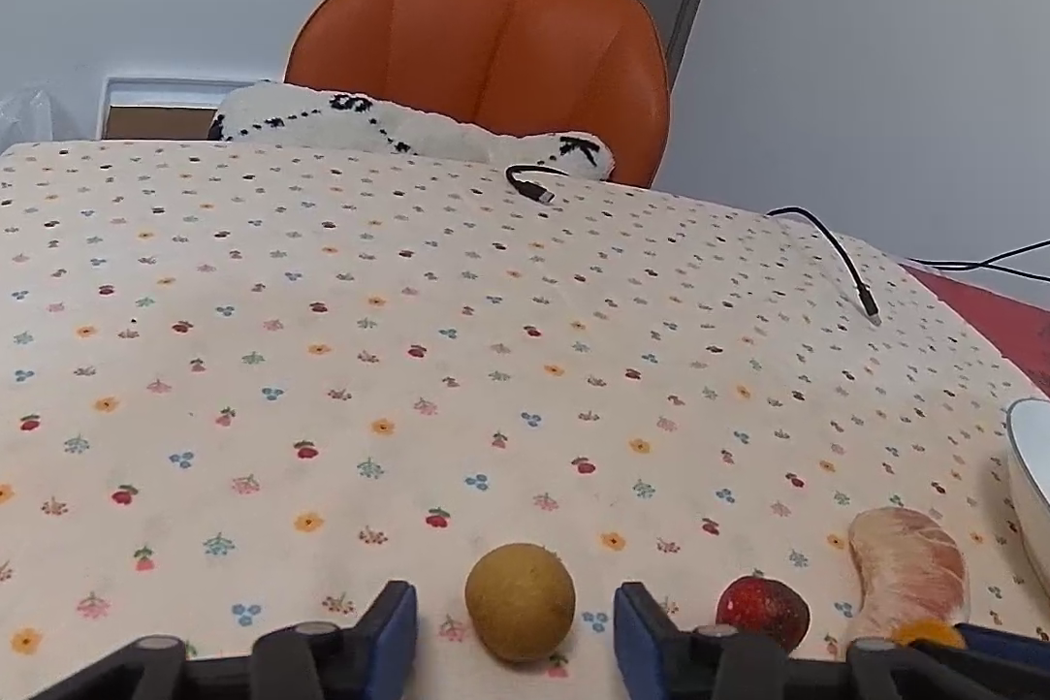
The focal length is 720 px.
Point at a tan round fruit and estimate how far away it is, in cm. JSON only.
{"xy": [519, 591], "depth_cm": 15.9}
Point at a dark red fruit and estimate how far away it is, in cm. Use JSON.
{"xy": [761, 604], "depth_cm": 17.4}
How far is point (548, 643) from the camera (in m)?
0.161
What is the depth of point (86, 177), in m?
0.333
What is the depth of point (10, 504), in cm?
15.9
